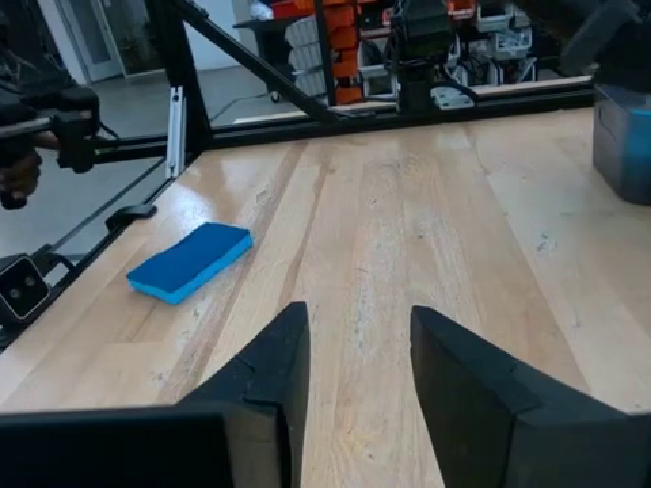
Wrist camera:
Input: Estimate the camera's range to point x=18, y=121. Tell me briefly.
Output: Approximately 38.8 centimetres.
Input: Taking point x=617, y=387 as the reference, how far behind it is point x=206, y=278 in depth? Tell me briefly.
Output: About 15.4 centimetres.
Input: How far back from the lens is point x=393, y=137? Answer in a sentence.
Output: Its depth is about 65.7 centimetres.
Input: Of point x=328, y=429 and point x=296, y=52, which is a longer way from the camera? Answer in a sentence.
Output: The farther one is point x=296, y=52.
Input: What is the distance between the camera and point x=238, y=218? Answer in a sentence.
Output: The camera is 50.0 centimetres from point x=238, y=218.
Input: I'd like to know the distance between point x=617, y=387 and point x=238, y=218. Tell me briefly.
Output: approx 38.3 centimetres
